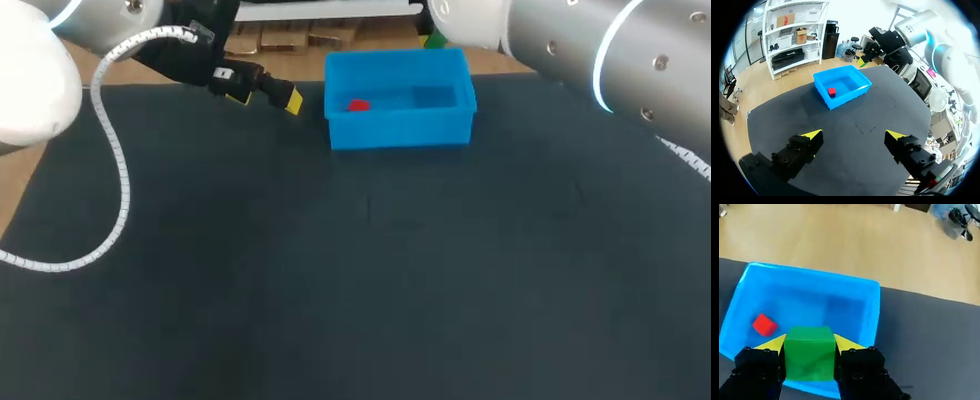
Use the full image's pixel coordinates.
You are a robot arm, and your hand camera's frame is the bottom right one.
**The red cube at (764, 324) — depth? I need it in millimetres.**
221

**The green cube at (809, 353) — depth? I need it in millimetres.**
95

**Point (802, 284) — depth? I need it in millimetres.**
249

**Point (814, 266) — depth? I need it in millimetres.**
1103

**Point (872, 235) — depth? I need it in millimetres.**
1227

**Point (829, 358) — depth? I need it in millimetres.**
98

